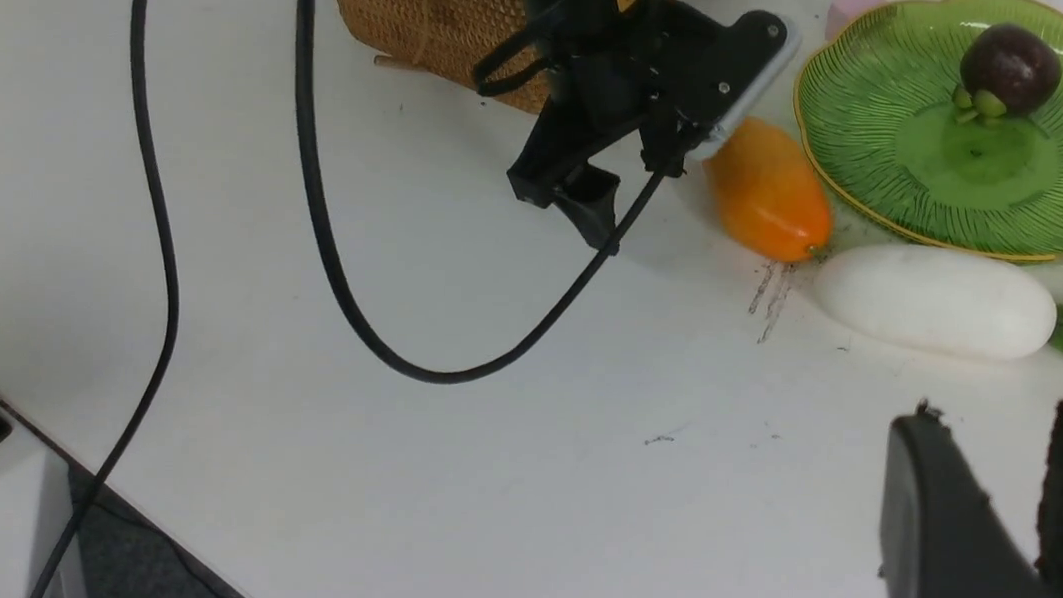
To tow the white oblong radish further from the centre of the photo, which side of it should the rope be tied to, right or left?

right

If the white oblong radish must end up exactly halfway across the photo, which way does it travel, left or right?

left

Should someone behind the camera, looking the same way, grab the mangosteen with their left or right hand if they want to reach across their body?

left

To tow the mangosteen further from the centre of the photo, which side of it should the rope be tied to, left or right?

right

